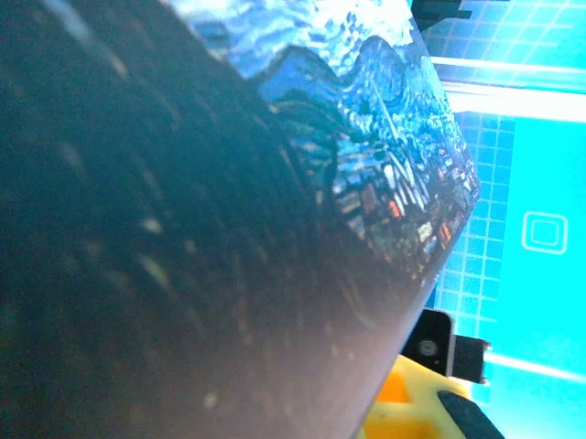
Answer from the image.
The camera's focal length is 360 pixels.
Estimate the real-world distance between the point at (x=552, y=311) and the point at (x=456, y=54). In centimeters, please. I get 49.7 centimeters.
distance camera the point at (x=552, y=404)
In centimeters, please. 59.9 centimeters, roughly.
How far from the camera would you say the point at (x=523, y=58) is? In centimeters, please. Roughly 63.5 centimeters.
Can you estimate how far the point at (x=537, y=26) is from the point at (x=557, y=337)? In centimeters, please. Estimated: 52.7 centimeters.
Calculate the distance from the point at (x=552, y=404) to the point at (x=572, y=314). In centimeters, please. About 15.9 centimeters apart.
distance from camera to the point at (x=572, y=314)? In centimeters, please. About 62.4 centimeters from the camera.
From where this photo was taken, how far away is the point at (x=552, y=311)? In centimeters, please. About 63.0 centimeters.
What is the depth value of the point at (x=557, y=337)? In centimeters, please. Approximately 61.9 centimeters.
